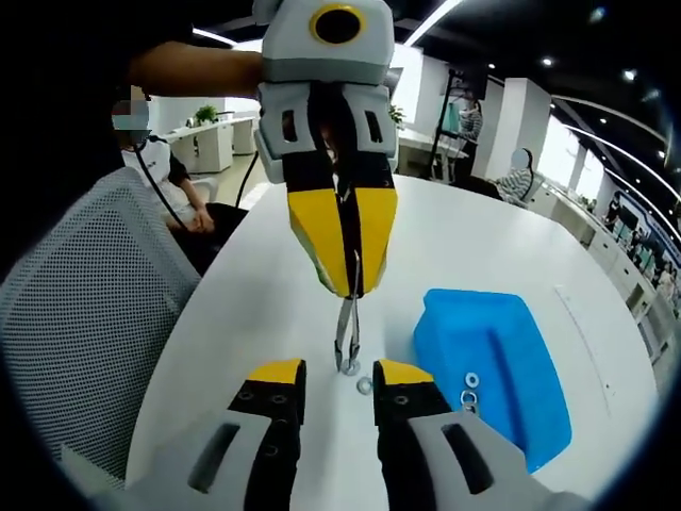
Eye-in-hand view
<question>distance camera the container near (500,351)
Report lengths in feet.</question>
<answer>Roughly 0.6 ft</answer>
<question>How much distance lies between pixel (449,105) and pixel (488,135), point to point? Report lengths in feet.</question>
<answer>Roughly 9.5 ft</answer>
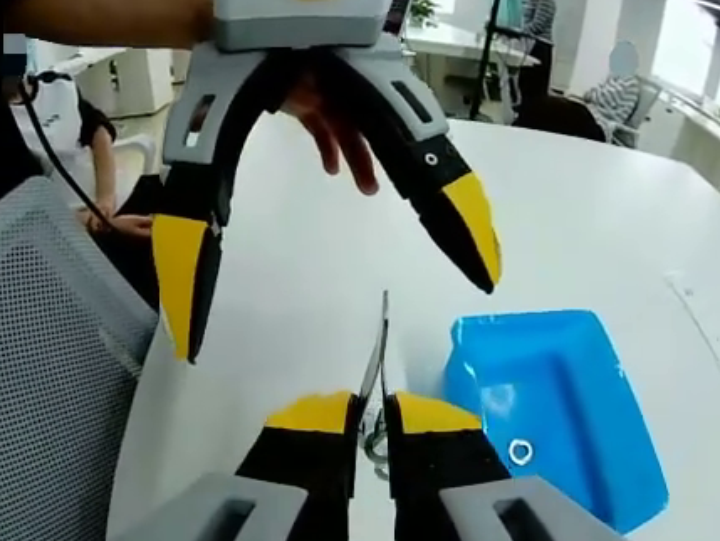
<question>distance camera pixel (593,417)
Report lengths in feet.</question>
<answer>Roughly 0.7 ft</answer>
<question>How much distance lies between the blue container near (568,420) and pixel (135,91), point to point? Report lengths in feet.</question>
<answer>Roughly 11.8 ft</answer>
